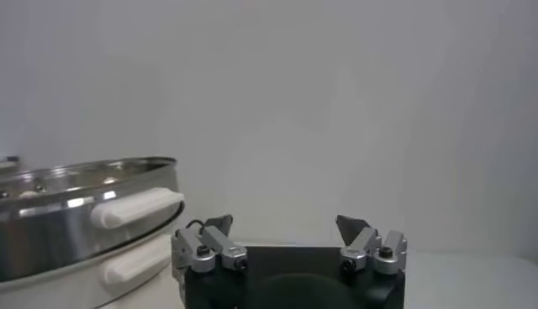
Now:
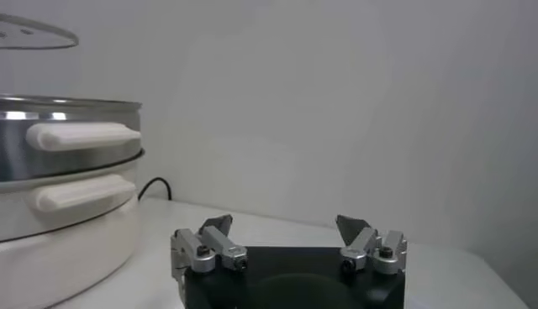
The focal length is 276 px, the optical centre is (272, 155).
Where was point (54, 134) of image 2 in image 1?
[114, 214]
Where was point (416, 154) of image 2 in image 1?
[445, 164]
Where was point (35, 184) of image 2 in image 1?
[102, 258]
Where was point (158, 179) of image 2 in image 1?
[195, 221]
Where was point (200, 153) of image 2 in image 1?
[230, 190]
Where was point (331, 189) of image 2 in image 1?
[364, 209]
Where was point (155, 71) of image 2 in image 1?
[177, 120]
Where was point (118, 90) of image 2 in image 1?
[145, 141]
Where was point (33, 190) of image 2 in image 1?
[100, 264]
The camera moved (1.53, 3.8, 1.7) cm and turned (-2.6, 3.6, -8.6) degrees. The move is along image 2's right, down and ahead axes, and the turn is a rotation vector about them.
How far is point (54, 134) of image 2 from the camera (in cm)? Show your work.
Same point in image 1: (114, 214)
Lens distortion: small
Corrected for the turn = (114, 214) rotated by (2.6, -3.6, 8.6) degrees = (85, 177)
Parallax in y = 177 - 134 = 43 px
Pixels from centre = 177 - 155 = 22 px
Depth = (focal length · move down - pixels from centre · move ahead) / parallax = (276 · 3.8 - 22 · 1.7) / 43 = (1048.8 - 37.4) / 43 = 1011.4 / 43 = 23.5 cm
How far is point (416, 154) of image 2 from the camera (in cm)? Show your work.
Same point in image 1: (445, 164)
Lens distortion: small
Corrected for the turn = (445, 164) rotated by (2.6, -3.6, 8.6) degrees = (419, 175)
Parallax in y = 175 - 154 = 21 px
Pixels from centre = 175 - 155 = 20 px
Depth = (focal length · move down - pixels from centre · move ahead) / parallax = (276 · 3.8 - 20 · 1.7) / 21 = (1048.8 - 34) / 21 = 1014.8 / 21 = 48.3 cm
